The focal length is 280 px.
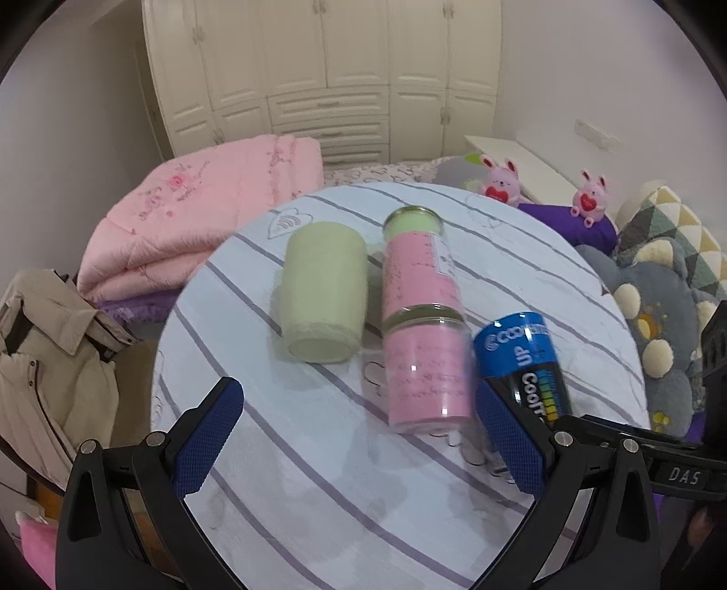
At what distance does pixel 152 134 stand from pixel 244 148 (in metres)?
2.65

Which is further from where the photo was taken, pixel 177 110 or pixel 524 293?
pixel 177 110

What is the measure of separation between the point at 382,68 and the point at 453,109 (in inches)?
22.52

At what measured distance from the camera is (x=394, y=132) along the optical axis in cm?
168.3

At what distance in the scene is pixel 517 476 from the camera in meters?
0.07

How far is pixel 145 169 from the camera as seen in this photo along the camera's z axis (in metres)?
2.28

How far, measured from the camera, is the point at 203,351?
9.56 inches

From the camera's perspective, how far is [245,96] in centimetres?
138.3

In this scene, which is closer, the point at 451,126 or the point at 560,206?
the point at 560,206

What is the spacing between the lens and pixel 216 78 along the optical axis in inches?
48.43

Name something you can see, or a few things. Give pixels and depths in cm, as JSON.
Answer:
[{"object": "shorter pink jar", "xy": [427, 372], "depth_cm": 16.7}, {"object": "tall pink-filled jar", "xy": [420, 268], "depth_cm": 21.5}, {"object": "cup", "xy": [322, 295], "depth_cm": 20.7}, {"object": "folded pink quilt", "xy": [195, 213], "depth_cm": 73.1}]

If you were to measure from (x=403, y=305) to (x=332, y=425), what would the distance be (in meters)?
0.10

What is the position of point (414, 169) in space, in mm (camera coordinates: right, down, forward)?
(318, -722, 1424)

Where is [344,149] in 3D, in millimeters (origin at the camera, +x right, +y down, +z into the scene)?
(-90, -1041, 1756)

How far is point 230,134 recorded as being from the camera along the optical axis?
1566 mm

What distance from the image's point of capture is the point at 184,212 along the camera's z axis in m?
0.74

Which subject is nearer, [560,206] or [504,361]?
[504,361]

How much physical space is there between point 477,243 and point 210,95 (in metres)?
1.99
